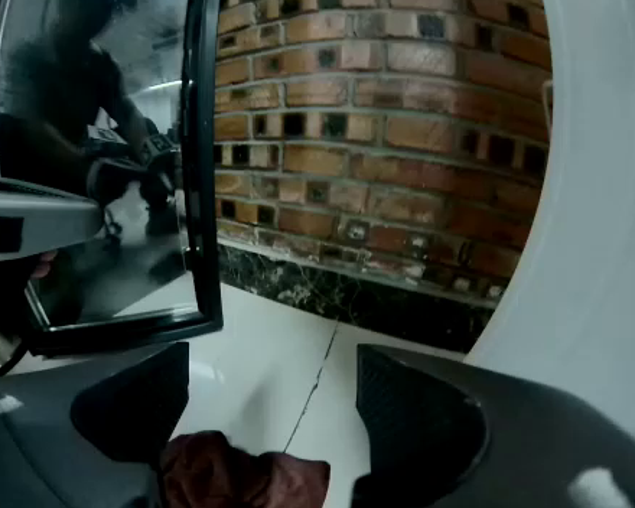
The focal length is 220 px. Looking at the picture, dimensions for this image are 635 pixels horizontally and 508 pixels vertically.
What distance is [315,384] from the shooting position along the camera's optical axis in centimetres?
32.8

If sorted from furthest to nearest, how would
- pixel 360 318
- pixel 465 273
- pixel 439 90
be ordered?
pixel 360 318
pixel 465 273
pixel 439 90

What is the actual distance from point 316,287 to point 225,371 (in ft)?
0.77

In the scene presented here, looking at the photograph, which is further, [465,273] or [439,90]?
[465,273]

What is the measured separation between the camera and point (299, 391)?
312 mm

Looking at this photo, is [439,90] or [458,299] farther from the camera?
[458,299]

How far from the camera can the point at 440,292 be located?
38.9cm

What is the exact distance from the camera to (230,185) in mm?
438

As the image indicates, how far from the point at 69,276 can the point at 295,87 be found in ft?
1.61

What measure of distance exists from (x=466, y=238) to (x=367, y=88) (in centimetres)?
29.5

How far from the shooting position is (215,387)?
0.946 feet

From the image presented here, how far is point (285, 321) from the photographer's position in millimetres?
451

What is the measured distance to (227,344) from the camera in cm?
36.9

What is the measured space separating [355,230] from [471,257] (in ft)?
0.69

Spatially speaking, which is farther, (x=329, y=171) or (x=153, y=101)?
(x=329, y=171)

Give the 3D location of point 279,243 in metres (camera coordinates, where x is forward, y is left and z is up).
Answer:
(0.457, 0.081, 0.023)

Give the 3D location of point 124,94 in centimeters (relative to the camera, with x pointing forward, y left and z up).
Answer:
(16.2, 23.0, 20.0)

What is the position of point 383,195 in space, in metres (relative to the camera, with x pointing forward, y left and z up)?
(0.363, -0.113, 0.097)

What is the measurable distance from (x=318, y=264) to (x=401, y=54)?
15.75 inches

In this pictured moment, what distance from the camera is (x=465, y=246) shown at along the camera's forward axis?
355 millimetres

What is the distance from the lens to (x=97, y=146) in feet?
0.54

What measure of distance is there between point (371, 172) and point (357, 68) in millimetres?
175

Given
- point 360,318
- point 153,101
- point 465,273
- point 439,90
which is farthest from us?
point 360,318
